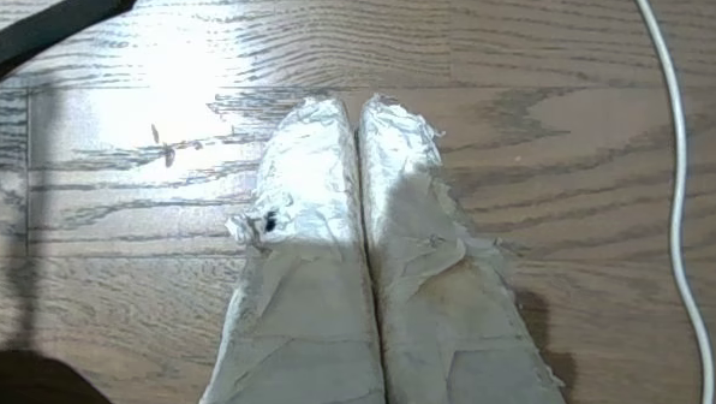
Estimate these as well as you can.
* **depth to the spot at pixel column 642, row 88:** 23.8 in
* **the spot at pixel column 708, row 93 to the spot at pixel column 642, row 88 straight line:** 1.9 in
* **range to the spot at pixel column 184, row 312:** 23.2 in
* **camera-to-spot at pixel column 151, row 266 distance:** 23.2 in
